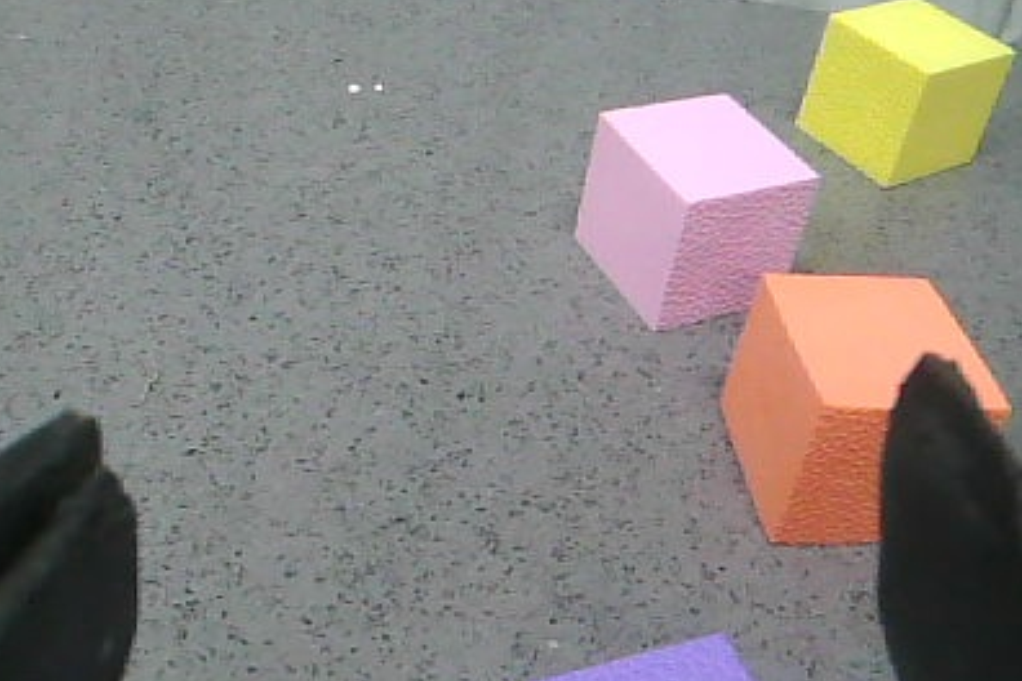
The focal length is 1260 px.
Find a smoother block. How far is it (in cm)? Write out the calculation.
Position in the image: (695, 210)
Edges: (604, 272), (764, 130)
Span in pixels = √((764 - 604)² + (272 - 130)²) = 214 px
Actual span ≈ 8.0 cm
Distance from the camera = focal length × actual span / span in pixels = 1260 × 8.0 / 214 = 47.1 cm
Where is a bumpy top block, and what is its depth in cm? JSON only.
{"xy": [907, 81], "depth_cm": 54.5}
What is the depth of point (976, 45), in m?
0.568
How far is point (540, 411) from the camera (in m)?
0.421
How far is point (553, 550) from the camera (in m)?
0.374
